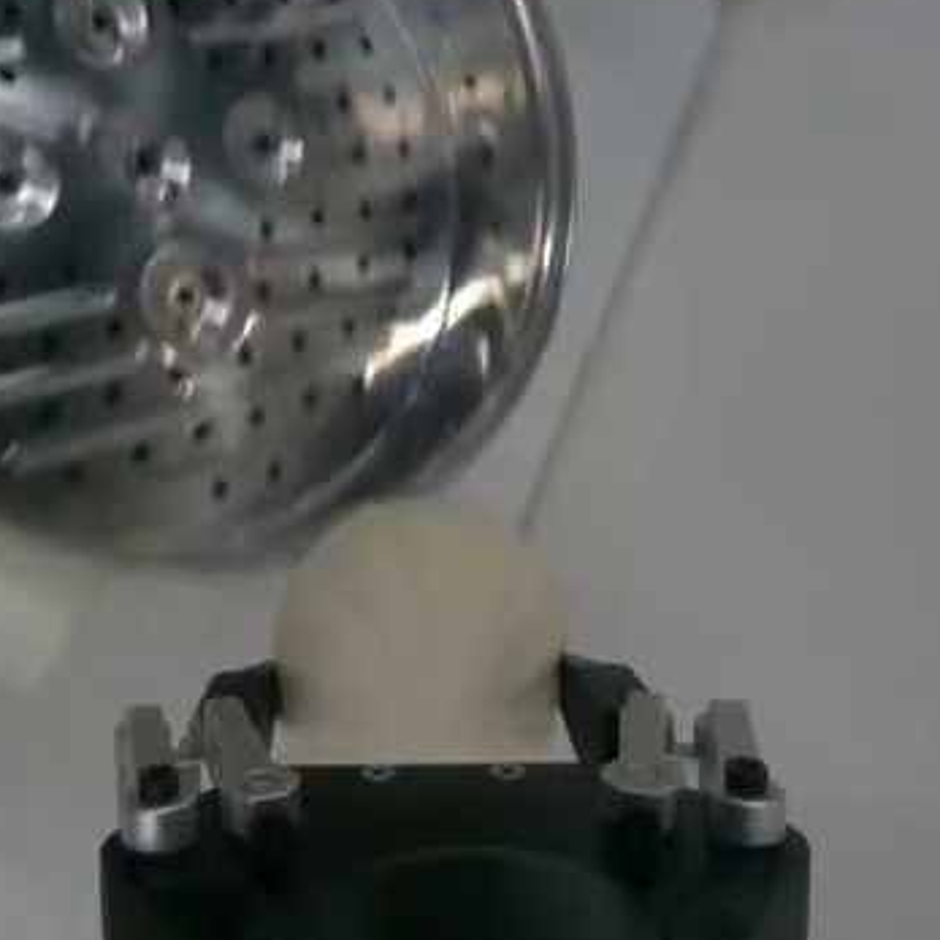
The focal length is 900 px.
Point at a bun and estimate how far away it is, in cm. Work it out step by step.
Pixel: (418, 629)
Endpoints: (274, 631), (567, 631)
Span in the image = 567 - 274 = 293 px
Physical span ≈ 7.6 cm
Depth = focal length * physical span / span in the image = 900 * 7.6 / 293 = 23.3 cm
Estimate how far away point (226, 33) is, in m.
0.348
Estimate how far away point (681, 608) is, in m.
0.469
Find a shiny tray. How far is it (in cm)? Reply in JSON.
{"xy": [90, 220], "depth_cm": 32.2}
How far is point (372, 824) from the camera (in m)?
0.146
